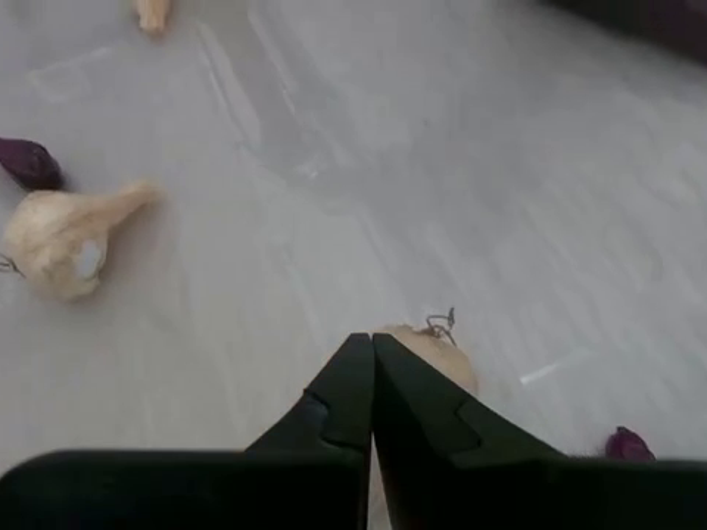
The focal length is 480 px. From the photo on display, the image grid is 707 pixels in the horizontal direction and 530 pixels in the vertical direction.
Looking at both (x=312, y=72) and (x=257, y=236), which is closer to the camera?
(x=257, y=236)

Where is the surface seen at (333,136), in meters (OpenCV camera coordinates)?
(-0.010, -0.064, 0.236)

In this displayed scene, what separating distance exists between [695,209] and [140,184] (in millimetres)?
237

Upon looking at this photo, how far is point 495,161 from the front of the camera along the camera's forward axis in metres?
0.214

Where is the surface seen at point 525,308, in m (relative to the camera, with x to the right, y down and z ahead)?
(0.063, 0.016, 0.178)

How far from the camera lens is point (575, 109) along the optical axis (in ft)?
0.733

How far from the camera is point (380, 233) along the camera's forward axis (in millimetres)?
203

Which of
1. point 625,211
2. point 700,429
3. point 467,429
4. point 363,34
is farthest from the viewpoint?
point 363,34

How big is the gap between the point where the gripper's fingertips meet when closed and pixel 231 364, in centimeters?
9.0

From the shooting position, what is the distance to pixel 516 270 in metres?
0.187

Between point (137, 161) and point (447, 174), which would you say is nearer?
point (447, 174)

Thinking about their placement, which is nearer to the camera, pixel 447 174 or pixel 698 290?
pixel 698 290

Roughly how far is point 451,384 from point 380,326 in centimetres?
10.3

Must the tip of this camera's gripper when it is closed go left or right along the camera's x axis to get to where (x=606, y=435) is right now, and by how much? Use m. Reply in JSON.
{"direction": "right", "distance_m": 0.075}

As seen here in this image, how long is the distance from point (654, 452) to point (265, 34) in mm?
280

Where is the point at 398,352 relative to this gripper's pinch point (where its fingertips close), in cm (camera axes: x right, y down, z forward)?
(0.4, -0.2, -1.6)

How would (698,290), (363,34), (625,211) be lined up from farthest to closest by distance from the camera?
(363,34)
(625,211)
(698,290)

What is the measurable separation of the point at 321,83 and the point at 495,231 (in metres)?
0.128

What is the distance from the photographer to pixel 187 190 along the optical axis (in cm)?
23.0

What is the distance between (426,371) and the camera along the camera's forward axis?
0.084 m

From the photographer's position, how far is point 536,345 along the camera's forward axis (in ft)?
0.560

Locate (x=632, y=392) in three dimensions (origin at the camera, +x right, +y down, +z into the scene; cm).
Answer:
(9.1, 4.2, 15.9)

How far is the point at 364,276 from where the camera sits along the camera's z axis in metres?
0.194

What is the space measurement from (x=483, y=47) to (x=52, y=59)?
10.84 inches

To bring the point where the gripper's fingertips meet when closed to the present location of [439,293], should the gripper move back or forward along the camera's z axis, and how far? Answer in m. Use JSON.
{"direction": "forward", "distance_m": 0.076}

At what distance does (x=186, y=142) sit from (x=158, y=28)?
4.12 inches

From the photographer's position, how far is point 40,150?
0.230 m
